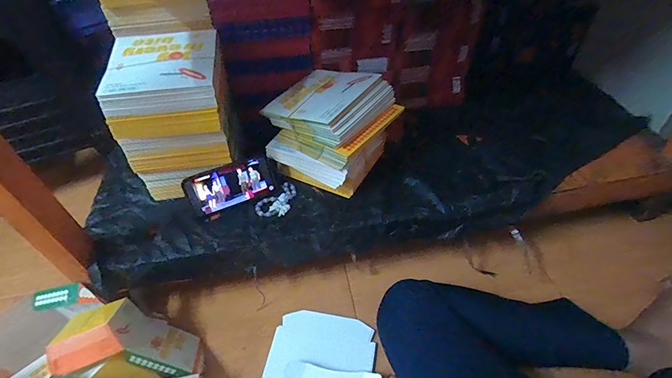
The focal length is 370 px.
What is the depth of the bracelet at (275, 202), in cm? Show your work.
Opposite edges: (257, 214), (295, 186)
Actual span across the line of sight ≈ 9.1 cm
Span in the image = √((295 − 257)² + (214 − 186)²) = 47 px
Distance = focal length × actual span / span in the image = 370 × 9.1 / 47 = 71.6 cm
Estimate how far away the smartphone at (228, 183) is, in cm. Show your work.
Opposite edges: (188, 200), (273, 169)
Actual span across the line of sight ≈ 17.0 cm
Span in the image = √((273 − 188)² + (200 − 169)²) = 90 px
Distance = focal length × actual span / span in the image = 370 × 17.0 / 90 = 69.9 cm
